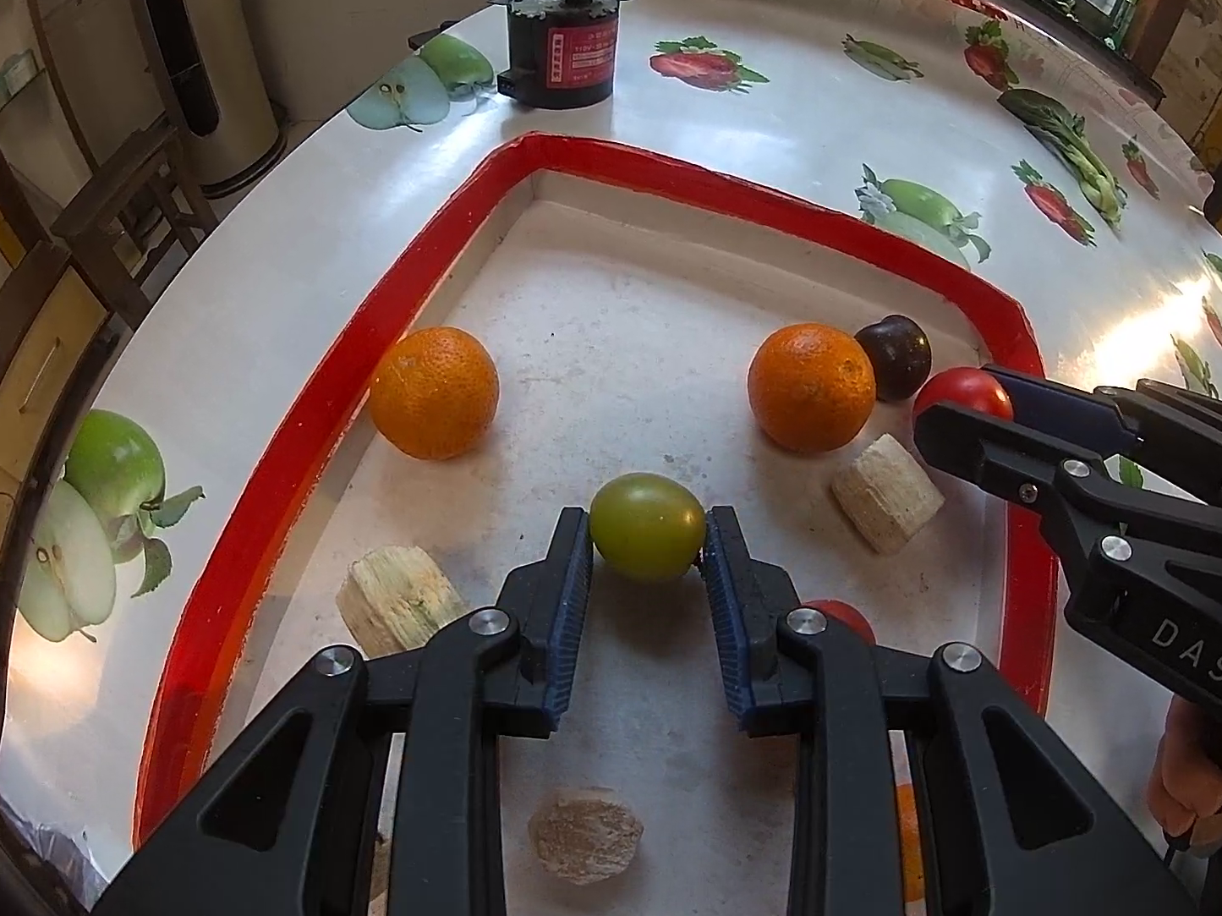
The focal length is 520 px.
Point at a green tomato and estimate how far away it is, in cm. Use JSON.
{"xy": [648, 536], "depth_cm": 11.1}
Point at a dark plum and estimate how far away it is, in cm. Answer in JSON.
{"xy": [895, 356], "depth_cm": 14.8}
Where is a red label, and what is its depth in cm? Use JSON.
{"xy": [561, 58], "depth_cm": 21.7}
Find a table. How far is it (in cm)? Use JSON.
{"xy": [798, 113], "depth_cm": 26.6}
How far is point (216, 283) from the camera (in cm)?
14.3
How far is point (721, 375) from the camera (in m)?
0.16
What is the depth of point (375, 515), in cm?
12.7
